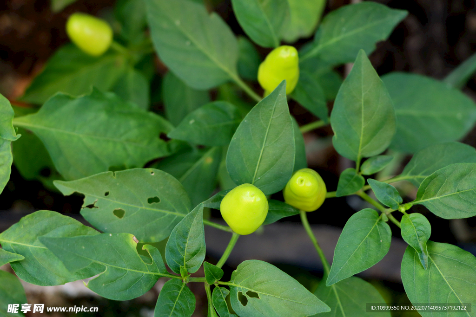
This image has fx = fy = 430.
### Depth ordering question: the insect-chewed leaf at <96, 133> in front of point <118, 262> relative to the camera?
No.

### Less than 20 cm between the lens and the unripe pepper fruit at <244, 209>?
Yes.

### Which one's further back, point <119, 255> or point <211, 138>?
Point <211, 138>.

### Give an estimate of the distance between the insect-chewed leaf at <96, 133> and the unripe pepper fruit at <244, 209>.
9.8 cm.

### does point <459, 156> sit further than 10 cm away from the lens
Yes.

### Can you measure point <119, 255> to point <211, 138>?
6.9 cm.

